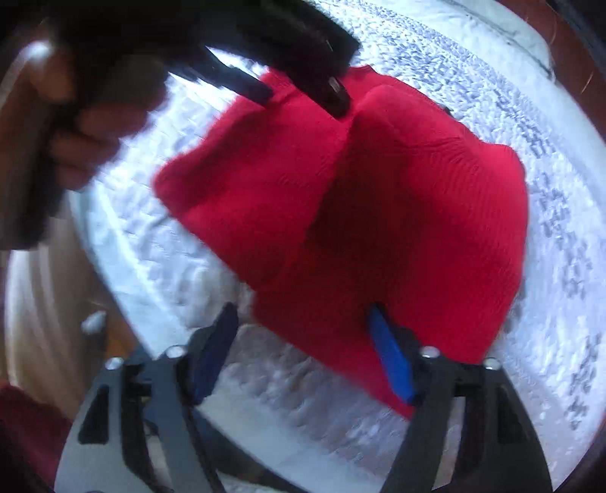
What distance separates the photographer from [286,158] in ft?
0.57

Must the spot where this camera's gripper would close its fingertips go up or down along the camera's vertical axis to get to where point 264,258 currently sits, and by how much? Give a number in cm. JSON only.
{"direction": "up", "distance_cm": 3.1}

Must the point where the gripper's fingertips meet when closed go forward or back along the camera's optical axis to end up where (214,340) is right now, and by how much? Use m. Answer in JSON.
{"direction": "back", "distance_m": 0.040}

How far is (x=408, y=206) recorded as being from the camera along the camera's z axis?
14.6 centimetres

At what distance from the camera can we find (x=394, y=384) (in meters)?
0.08

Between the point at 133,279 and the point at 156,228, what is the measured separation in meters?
0.06

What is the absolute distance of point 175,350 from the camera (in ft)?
0.24

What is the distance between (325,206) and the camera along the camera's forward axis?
0.16 m

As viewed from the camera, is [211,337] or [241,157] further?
[241,157]

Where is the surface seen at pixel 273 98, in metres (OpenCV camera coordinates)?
(-0.029, -0.143, 0.185)

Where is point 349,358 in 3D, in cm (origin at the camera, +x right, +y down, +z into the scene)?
(3.1, 7.4, 14.3)

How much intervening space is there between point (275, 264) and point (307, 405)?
0.349 feet

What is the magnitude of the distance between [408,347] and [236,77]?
0.709 feet

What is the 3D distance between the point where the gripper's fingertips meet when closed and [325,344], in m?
0.04

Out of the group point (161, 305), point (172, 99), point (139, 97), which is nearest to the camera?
point (139, 97)

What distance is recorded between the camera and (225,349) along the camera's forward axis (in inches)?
3.91

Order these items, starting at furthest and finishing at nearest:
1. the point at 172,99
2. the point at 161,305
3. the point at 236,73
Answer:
the point at 172,99
the point at 161,305
the point at 236,73

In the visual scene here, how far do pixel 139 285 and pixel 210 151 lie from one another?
13.8 cm

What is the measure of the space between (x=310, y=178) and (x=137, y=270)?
0.580 feet

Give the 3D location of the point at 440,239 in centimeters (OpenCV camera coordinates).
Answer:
(9.4, -0.7, 13.9)

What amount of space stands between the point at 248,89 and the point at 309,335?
20.3 cm

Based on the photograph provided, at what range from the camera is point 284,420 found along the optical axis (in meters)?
0.14

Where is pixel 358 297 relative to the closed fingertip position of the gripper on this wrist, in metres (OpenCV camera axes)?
(0.034, -0.006, 0.015)

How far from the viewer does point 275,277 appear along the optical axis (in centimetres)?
15.6

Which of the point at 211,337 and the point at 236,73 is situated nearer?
the point at 211,337

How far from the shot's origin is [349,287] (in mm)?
147

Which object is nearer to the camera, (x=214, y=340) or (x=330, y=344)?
(x=214, y=340)
